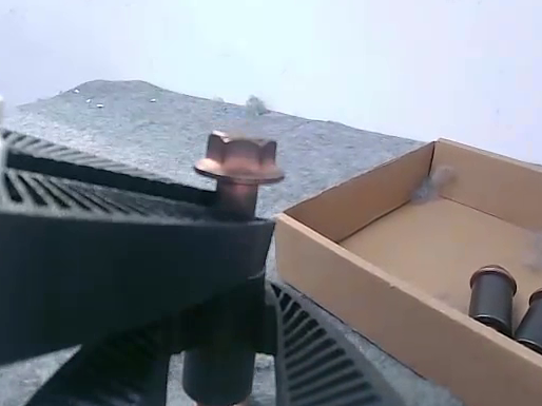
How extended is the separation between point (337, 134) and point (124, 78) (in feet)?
1.195

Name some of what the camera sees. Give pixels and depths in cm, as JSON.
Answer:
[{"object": "black sleeve", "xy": [221, 344], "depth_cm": 11.9}]

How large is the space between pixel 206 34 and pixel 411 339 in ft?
1.501

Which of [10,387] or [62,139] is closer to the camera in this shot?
[10,387]

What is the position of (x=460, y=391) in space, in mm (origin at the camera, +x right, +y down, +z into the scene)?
(76, 76, 197)

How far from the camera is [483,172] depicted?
307 millimetres

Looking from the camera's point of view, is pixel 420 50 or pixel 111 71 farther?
pixel 111 71

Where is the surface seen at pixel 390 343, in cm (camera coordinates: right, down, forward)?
(5.4, 6.3, 21.7)

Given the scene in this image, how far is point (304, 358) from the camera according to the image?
95 millimetres

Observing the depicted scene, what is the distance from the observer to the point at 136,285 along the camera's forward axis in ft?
0.263

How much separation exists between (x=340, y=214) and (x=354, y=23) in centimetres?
23.8

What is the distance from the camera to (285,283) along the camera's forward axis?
0.263m

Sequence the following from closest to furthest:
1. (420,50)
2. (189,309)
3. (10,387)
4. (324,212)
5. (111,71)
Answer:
(189,309) < (10,387) < (324,212) < (420,50) < (111,71)

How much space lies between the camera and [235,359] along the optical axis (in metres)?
0.121

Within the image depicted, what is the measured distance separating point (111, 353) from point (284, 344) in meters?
0.034

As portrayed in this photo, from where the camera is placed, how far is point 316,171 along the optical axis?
0.397 metres

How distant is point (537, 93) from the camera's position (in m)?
0.383

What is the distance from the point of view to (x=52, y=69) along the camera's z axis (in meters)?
0.782
